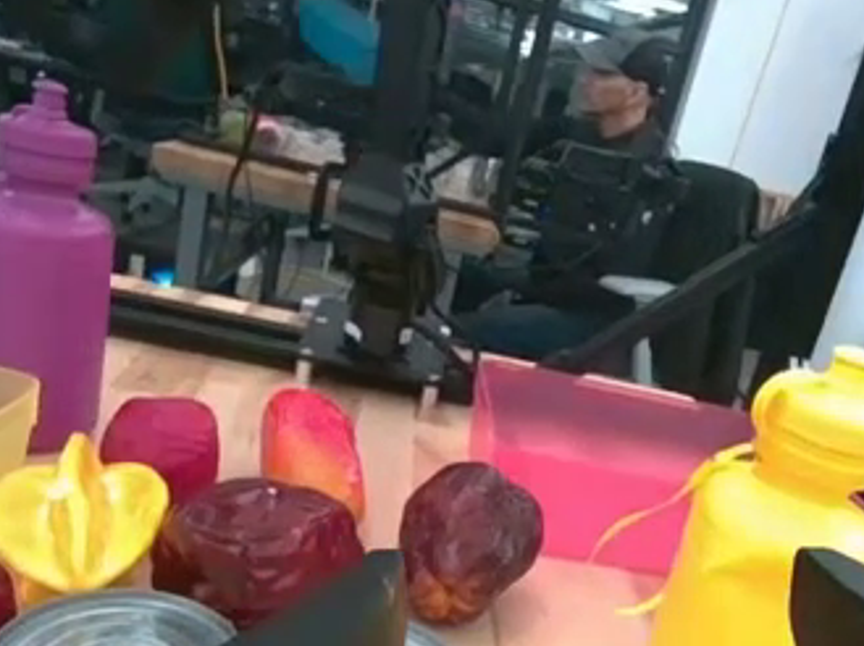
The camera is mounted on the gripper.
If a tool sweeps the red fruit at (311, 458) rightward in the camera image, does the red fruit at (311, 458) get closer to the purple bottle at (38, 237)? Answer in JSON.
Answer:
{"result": "no"}
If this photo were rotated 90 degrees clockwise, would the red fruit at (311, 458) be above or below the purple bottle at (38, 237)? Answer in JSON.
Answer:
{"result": "below"}
